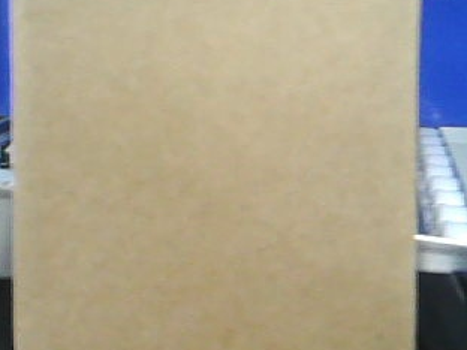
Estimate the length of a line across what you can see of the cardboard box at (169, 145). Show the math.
True span ≈ 4.7 cm
Edges: (14, 145), (416, 145)
Span in pixels = 416 - 14 = 402 px
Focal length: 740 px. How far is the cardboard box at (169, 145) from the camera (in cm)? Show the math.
Distance from the camera = focal length × true span / span in pixels = 740 × 4.7 / 402 = 8.7 cm
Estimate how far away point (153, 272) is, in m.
0.088
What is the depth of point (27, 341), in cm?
8.9
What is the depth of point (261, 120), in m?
0.085
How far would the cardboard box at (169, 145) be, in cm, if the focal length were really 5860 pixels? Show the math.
Distance from the camera = focal length × true span / span in pixels = 5860 × 4.7 / 402 = 68.5 cm
